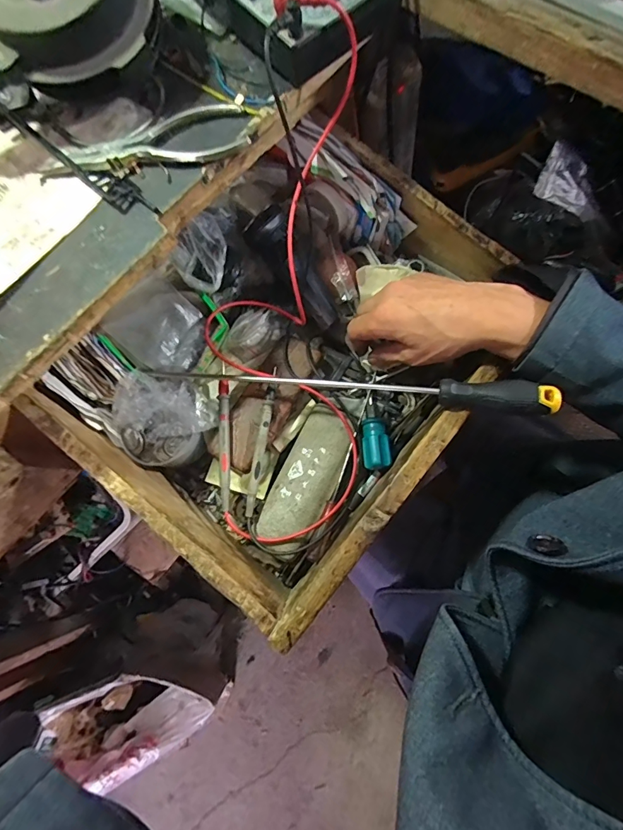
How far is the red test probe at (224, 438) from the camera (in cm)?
41.1
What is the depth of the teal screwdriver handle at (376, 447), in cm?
43.3
